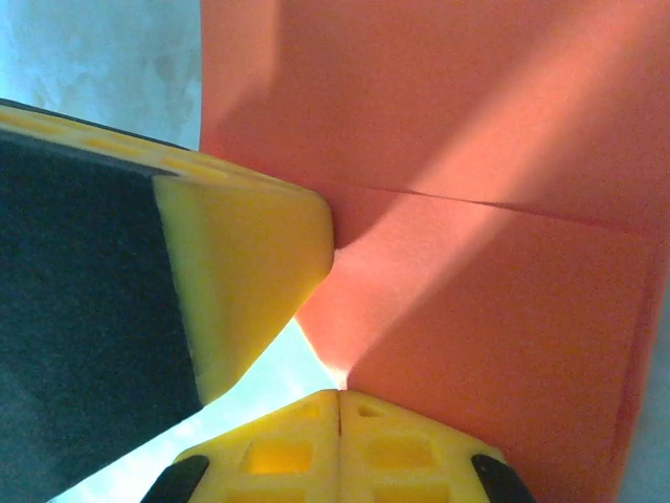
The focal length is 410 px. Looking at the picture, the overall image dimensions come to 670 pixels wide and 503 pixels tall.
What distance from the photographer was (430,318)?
77mm

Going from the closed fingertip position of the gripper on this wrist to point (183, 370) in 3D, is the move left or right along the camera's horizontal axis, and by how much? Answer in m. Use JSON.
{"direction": "left", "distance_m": 0.022}

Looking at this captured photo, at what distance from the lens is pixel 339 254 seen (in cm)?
8.8

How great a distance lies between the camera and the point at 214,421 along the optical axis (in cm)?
13.1

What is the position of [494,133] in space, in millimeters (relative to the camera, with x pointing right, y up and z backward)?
(25, 19, -65)

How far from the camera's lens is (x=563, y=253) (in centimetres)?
6.2

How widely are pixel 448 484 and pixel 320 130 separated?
6.7 centimetres

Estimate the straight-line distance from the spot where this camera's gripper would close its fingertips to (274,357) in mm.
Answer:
23

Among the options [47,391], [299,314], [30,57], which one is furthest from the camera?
[30,57]

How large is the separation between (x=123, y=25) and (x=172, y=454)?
147mm

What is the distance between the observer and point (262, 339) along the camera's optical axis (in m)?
0.068

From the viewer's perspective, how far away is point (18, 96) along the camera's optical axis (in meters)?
0.184

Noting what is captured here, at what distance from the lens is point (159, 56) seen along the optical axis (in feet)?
0.376

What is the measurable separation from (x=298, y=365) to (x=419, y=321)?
3.7 centimetres

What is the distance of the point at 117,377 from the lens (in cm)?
5.6

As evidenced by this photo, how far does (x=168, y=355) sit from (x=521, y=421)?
58mm

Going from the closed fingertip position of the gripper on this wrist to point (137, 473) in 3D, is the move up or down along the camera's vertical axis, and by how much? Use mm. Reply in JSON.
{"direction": "down", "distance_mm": 59}

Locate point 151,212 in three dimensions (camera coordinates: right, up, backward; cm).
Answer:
(-2.3, 0.5, -5.1)

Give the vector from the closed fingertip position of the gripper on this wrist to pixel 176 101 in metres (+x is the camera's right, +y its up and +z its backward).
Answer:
(-0.045, 0.078, -0.020)

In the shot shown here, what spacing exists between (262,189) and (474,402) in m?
0.053

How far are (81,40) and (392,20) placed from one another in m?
0.125

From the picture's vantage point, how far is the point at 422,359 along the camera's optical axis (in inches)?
3.15

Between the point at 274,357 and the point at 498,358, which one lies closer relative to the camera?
the point at 498,358

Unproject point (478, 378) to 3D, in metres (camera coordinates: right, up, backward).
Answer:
(0.026, -0.022, -0.073)

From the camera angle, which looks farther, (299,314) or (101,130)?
(299,314)

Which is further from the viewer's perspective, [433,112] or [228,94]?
[228,94]

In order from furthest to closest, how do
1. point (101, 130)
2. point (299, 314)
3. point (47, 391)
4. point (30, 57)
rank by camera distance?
point (30, 57), point (299, 314), point (101, 130), point (47, 391)
